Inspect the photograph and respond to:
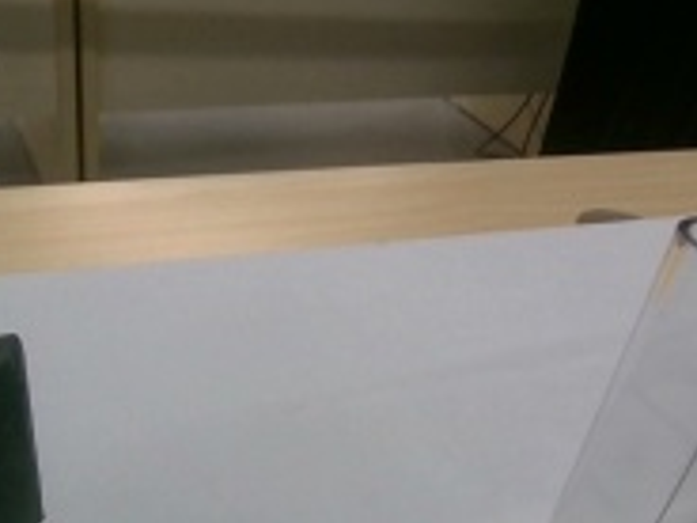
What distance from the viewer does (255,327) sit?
26.4 cm

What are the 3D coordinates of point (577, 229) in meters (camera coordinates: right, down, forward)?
(0.099, -0.013, 0.359)

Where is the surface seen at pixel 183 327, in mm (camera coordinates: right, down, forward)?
(-52, 21, 258)

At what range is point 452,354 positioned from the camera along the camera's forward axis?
0.27 metres

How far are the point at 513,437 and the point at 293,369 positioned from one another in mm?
68

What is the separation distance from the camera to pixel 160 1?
54.33 inches

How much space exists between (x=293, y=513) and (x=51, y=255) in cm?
16.7

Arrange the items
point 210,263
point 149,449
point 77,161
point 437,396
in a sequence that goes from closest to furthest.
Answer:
point 149,449
point 437,396
point 210,263
point 77,161

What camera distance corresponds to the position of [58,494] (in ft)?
0.64

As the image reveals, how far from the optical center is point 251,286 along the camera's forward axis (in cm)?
28.3

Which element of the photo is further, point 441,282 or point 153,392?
point 441,282

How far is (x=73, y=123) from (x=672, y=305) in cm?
137.1

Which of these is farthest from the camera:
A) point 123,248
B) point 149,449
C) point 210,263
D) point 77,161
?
point 77,161

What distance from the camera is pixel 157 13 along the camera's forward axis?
1385 mm

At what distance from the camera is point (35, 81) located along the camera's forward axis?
1.33 meters

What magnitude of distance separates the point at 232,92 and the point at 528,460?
136.9cm

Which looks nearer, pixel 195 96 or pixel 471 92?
pixel 195 96

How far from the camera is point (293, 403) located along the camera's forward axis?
0.24 metres

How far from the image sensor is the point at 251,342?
257 mm

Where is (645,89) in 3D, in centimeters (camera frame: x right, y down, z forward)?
(47.5, -27.4, 134.6)

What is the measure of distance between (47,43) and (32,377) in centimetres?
120.6

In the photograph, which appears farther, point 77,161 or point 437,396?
point 77,161

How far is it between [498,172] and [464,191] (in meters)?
0.04
